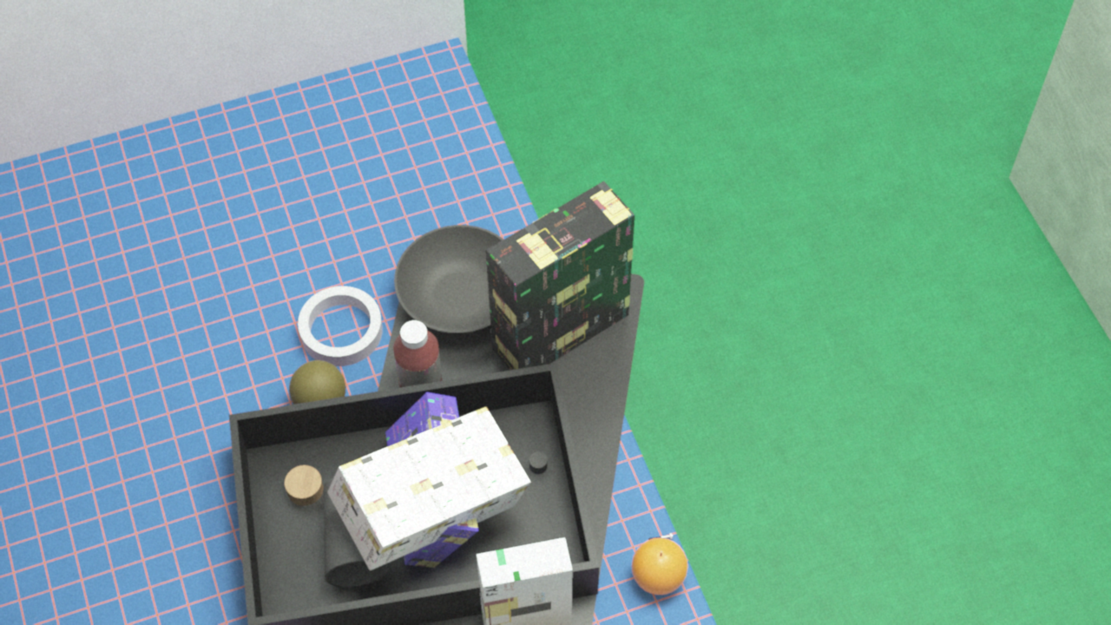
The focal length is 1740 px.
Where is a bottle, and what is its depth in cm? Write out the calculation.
Pixel: (417, 356)
Opposite edges: (394, 356), (438, 349)
Size in the image = sqrt((438 - 394)^2 + (356 - 349)^2) = 45 px
Actual size: about 5.1 cm
Distance from the camera = focal length * actual size / size in the image = 1740 * 5.1 / 45 = 197.2 cm
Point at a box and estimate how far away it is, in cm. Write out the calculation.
Pixel: (561, 279)
Opposite edges: (490, 322), (632, 239)
Size in the image = sqrt((632 - 490)^2 + (322 - 239)^2) = 164 px
Actual size: about 19.4 cm
Distance from the camera = focal length * actual size / size in the image = 1740 * 19.4 / 164 = 205.8 cm
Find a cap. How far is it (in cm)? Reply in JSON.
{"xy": [538, 463], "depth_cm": 200.9}
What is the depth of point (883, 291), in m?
3.233
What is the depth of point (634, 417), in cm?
309.3
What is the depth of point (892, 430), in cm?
307.8
